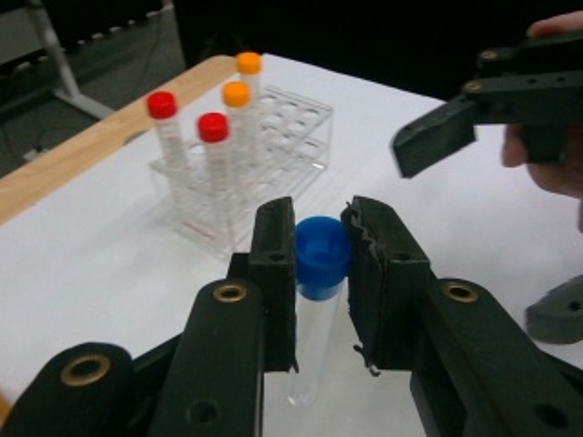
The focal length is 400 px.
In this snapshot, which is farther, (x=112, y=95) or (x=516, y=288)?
(x=112, y=95)

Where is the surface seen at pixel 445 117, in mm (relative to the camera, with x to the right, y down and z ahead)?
(70, -46, 182)

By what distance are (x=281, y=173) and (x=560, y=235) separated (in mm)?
255

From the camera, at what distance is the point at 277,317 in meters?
0.074

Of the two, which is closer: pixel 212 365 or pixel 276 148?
pixel 212 365

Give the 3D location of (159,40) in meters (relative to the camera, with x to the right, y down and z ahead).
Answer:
(-0.728, -0.978, 2.157)

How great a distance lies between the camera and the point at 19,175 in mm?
443

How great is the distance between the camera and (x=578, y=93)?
0.160 meters

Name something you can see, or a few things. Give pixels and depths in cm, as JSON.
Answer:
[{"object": "blue cap", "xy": [319, 261], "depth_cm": 9.0}]

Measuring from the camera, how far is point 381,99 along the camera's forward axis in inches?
20.28

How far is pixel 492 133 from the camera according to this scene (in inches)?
18.07

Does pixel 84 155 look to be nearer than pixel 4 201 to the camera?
No

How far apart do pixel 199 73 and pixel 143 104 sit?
0.369ft

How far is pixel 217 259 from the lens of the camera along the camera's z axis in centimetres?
33.6

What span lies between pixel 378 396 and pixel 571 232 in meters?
0.240

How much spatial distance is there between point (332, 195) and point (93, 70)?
1975mm

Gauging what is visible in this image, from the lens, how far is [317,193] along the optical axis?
15.47 inches

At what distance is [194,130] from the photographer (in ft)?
1.548
